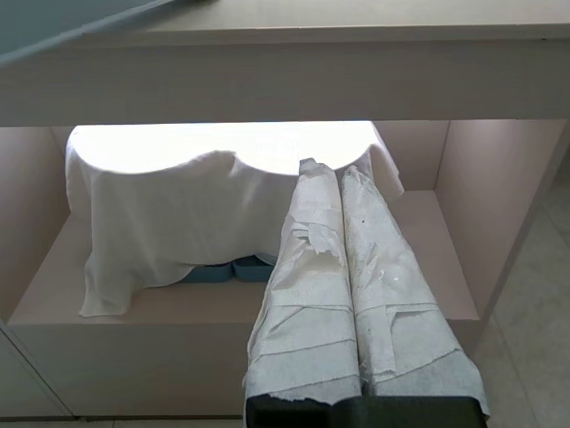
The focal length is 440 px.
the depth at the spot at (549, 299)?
1.235 m

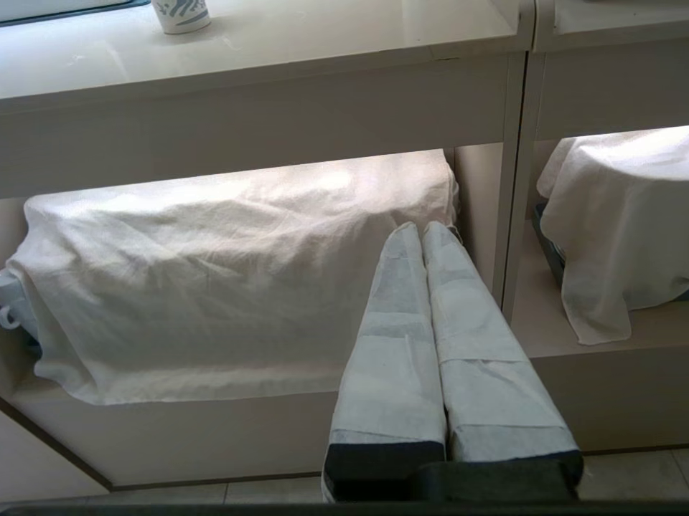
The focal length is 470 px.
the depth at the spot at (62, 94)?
0.444 m

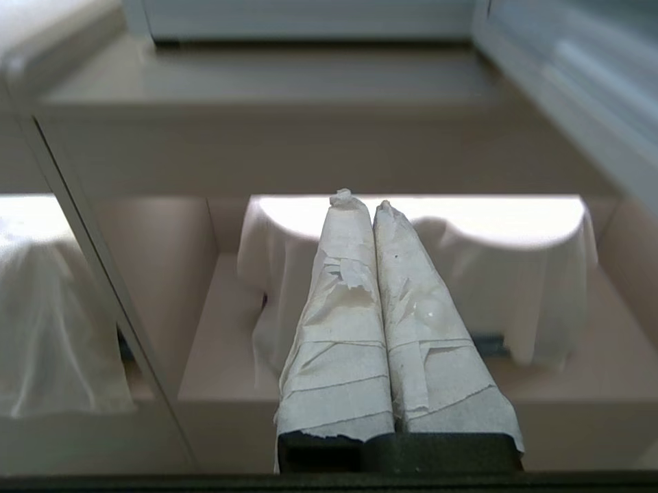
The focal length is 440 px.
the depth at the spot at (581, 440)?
0.797 m

